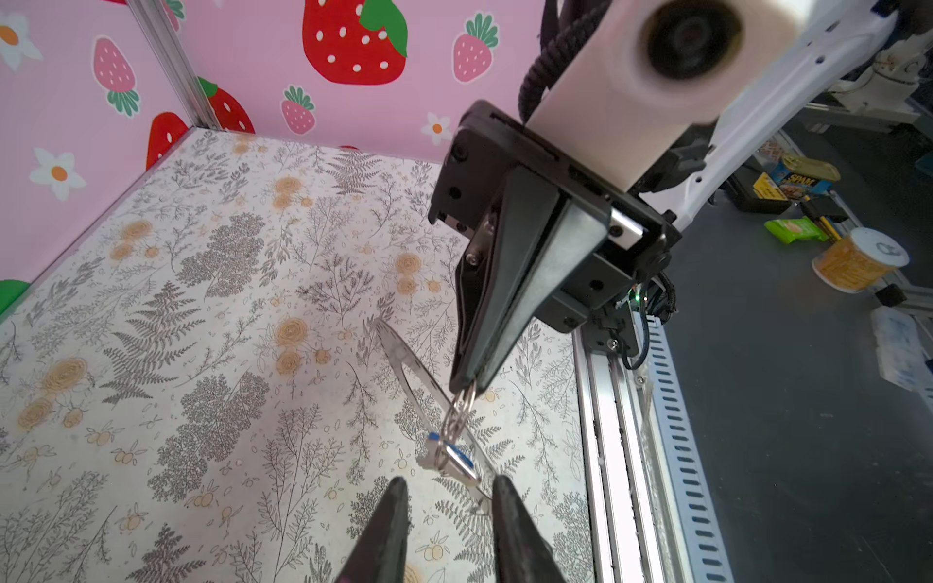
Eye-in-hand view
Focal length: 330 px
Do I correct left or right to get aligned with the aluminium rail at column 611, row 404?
Right.
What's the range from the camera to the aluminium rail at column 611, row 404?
401 mm.
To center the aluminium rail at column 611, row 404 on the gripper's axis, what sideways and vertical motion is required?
Right by 199 mm; down by 193 mm.
